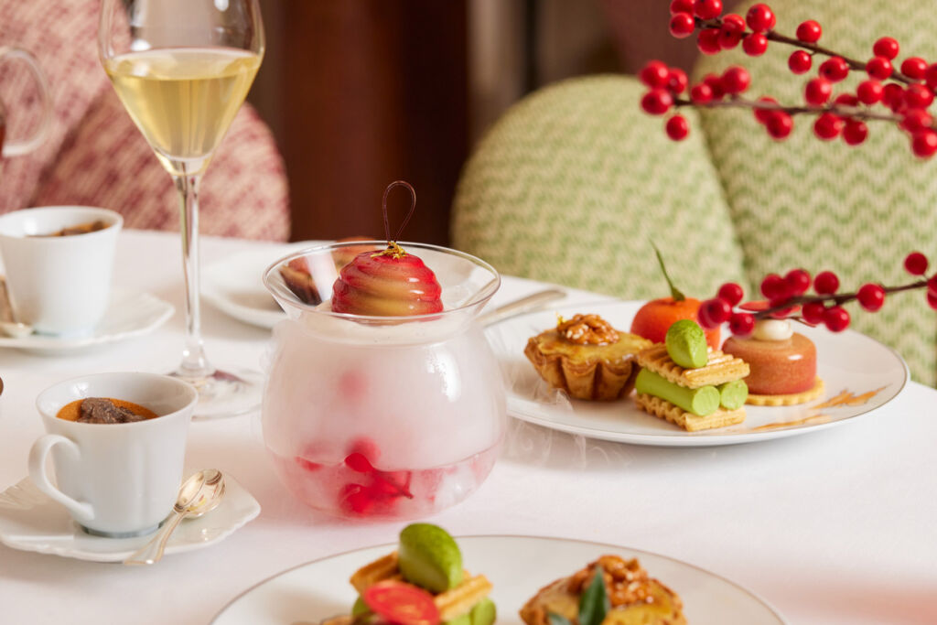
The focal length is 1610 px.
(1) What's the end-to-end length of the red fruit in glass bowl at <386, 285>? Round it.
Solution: 5cm
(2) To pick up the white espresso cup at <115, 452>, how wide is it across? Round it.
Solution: 7cm
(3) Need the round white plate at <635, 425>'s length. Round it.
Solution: 20cm
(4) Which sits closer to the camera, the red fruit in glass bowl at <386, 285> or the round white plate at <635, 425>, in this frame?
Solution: the red fruit in glass bowl
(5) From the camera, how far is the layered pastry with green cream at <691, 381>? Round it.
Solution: 78cm
